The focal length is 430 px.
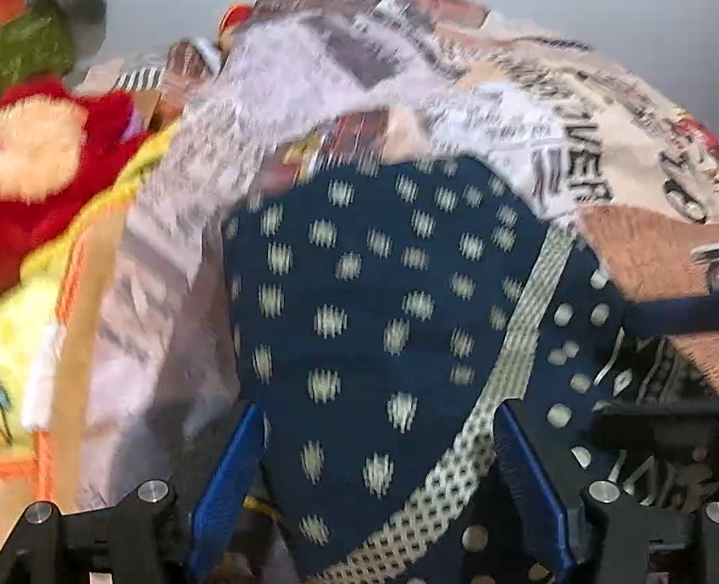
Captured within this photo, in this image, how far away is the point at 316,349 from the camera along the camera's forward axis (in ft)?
0.518

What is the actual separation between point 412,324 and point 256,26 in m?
0.519

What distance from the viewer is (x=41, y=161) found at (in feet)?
1.002

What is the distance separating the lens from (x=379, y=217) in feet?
0.637

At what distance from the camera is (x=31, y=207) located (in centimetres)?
29.1

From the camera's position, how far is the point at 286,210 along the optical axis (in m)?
0.193

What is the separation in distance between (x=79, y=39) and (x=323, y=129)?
4.820 feet

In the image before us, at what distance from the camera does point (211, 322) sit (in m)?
0.196

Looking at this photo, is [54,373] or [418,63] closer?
[54,373]

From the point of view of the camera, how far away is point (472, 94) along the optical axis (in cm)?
40.0

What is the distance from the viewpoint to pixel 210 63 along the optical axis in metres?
0.724

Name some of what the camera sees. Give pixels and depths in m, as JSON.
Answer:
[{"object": "navy blue garment", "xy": [378, 310], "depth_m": 0.165}, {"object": "red plush toy", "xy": [26, 159], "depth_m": 0.296}]

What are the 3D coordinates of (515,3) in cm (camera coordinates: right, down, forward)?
(53.7, -102.6, 117.1)

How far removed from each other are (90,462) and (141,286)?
85mm

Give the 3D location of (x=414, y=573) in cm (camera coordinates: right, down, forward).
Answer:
(1.7, 9.2, 11.6)

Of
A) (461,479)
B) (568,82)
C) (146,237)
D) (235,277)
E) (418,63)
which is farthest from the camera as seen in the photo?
(418,63)

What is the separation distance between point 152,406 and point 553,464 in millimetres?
159

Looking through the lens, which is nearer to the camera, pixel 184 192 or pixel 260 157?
pixel 184 192
